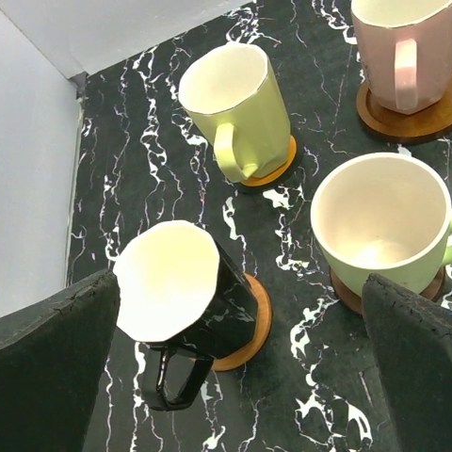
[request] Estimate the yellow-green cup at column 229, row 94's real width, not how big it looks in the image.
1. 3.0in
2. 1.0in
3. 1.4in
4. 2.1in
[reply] 1
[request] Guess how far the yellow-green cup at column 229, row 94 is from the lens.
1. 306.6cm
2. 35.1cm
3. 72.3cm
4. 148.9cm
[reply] 2
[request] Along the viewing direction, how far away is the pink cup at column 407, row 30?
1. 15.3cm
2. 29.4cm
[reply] 2
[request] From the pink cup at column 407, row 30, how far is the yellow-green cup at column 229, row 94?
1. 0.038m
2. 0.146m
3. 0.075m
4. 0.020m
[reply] 2
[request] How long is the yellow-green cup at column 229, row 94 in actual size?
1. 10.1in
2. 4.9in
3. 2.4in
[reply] 2
